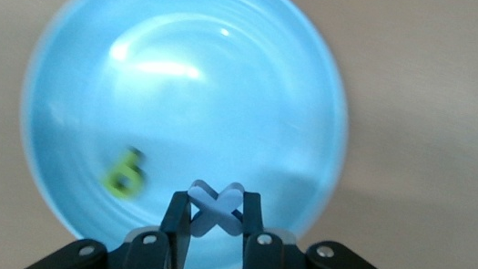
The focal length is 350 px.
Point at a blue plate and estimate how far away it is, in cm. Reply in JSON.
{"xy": [181, 61], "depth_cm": 23.7}
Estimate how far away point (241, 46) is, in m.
0.233
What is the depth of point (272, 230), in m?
0.151
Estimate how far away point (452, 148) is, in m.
0.235
